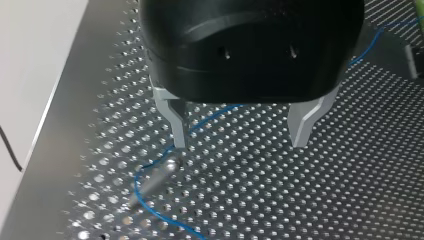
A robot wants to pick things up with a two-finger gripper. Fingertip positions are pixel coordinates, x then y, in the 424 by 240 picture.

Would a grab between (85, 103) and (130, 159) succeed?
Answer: No

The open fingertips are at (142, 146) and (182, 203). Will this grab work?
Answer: Yes

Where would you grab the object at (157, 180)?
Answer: [[139, 177], [180, 188]]

